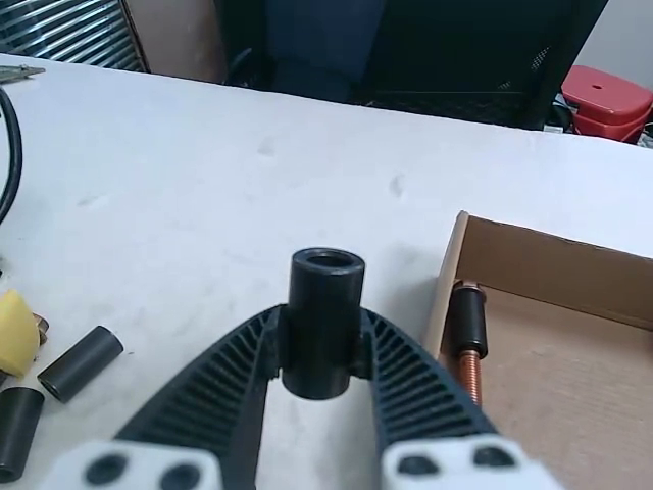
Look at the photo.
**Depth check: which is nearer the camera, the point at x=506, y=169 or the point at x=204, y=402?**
point at x=204, y=402

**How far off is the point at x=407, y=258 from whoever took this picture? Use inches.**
11.8

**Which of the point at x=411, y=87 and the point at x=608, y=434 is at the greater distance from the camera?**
point at x=411, y=87

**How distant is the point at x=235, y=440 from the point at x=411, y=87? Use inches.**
24.9

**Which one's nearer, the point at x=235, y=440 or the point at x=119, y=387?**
point at x=235, y=440

